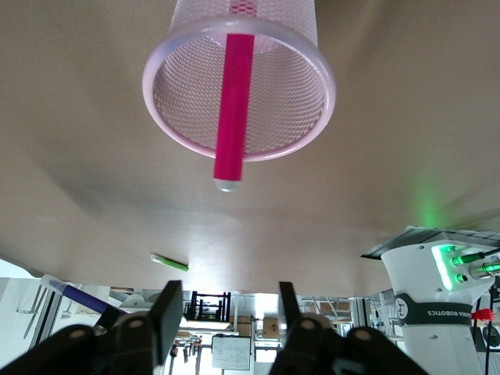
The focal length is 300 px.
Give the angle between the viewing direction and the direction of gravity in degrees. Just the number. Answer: 61
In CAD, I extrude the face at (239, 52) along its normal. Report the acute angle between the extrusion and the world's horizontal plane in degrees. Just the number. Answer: 33
